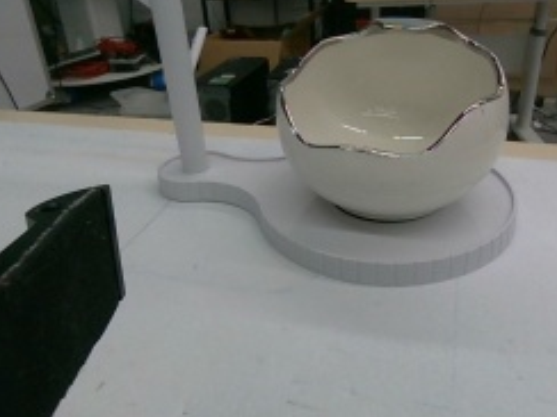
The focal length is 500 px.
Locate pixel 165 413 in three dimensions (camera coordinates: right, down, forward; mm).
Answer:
(-46, 84, 209)

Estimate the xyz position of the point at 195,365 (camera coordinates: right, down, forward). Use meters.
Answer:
(-0.037, 0.071, 0.230)

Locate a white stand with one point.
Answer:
(366, 242)

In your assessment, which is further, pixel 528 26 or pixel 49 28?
pixel 49 28

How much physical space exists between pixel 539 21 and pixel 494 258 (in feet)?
5.602

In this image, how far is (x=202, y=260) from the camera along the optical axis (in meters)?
0.299

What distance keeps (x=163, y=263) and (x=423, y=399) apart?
0.548 ft

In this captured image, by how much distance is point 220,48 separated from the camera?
2631 mm

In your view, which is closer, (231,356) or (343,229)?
(231,356)

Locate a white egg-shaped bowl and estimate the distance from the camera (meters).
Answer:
[396, 121], 0.334 meters

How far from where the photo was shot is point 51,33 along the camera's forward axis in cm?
288.2

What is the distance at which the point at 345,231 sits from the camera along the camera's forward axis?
11.42 inches

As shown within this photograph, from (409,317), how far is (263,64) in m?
1.770

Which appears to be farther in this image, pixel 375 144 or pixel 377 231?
pixel 375 144

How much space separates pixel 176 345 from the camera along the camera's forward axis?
0.794 feet

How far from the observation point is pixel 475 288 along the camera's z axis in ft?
0.848

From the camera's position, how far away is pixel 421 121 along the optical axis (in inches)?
12.85

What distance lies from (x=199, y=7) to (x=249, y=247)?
3.170 meters

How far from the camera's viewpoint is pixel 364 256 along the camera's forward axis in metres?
0.269
